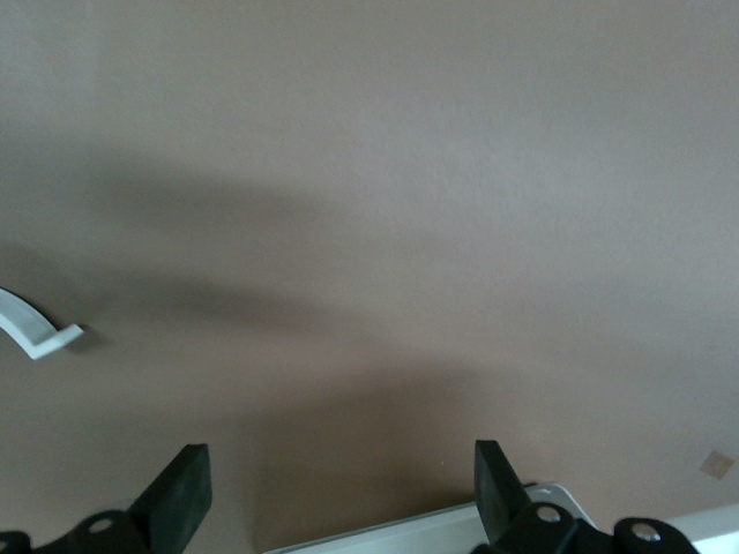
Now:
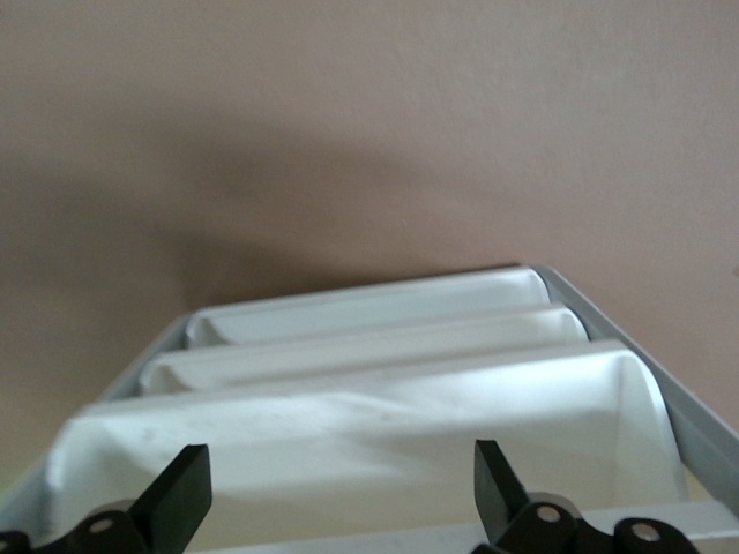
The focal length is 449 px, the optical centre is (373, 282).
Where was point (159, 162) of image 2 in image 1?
[234, 438]
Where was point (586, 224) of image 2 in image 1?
[583, 451]
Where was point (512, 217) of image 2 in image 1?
[525, 452]
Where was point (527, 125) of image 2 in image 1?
[533, 386]
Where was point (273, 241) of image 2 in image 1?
[330, 490]
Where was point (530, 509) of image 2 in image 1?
on the gripper
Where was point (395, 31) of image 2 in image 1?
[430, 332]
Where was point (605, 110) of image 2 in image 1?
[590, 371]
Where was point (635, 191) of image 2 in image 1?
[617, 423]
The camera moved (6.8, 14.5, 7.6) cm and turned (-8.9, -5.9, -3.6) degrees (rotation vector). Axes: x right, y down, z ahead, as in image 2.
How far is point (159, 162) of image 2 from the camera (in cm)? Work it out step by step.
Match in image 1: (234, 438)
Lens distortion: small
With the camera's turn undone = (234, 438) rotated by (8.9, 5.9, 3.6) degrees = (281, 353)
Shift in y = 353 - 162 = 191 px
Pixels from centre = 353 - 282 = 71 px
Depth = (focal length * move down - pixels from centre * move ahead) / shift = (449 * 14.5 - 71 * 7.6) / 191 = (6510.5 - 539.6) / 191 = 5970.9 / 191 = 31.3 cm
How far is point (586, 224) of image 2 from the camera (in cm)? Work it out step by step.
Match in image 1: (583, 451)
Lens distortion: small
With the camera's turn undone = (583, 451) rotated by (8.9, 5.9, 3.6) degrees = (621, 396)
Shift in y = 396 - 224 = 172 px
Pixels from centre = 396 - 282 = 114 px
Depth = (focal length * move down - pixels from centre * move ahead) / shift = (449 * 14.5 - 114 * 7.6) / 172 = (6510.5 - 866.4) / 172 = 5644.1 / 172 = 32.8 cm
